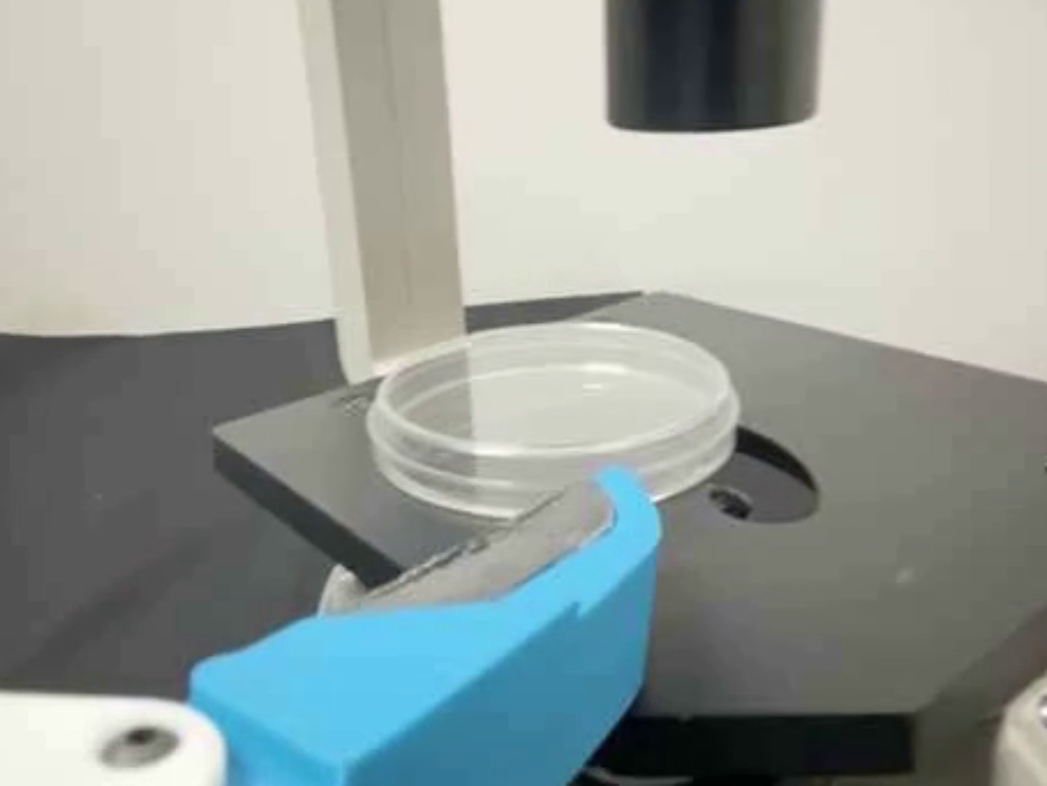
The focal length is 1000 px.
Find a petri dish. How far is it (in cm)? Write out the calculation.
Location: (505, 414)
Edge pixels: (371, 439), (734, 394)
Span in the image = sqrt((734 - 371)^2 + (439 - 394)^2) = 366 px
Real span: about 8.5 cm
Distance from the camera = focal length * real span / span in the image = 1000 * 8.5 / 366 = 23.2 cm
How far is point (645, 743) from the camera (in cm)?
15.8
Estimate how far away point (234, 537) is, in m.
0.589
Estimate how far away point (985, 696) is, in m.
0.165
